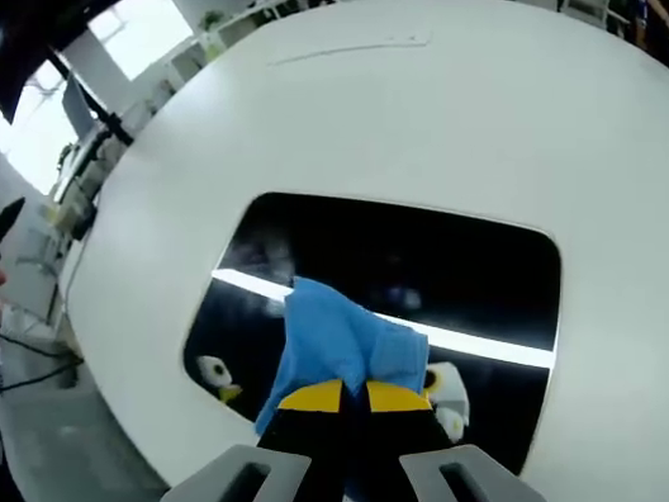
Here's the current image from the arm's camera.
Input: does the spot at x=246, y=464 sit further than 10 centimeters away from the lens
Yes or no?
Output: no
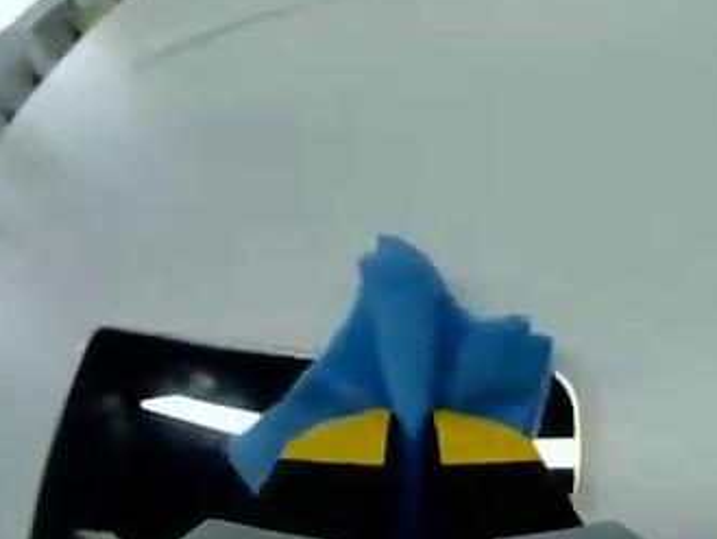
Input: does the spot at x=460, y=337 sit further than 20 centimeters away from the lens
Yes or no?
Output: no
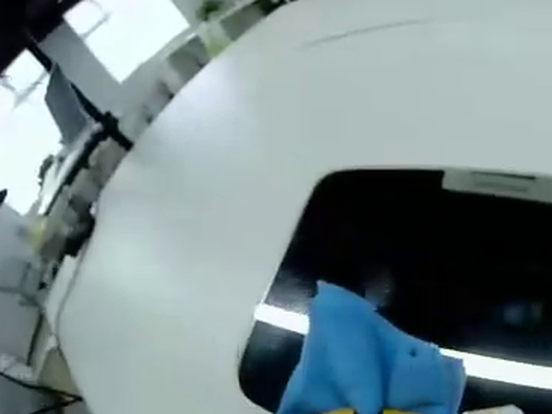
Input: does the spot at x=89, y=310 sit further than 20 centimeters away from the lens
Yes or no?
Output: yes
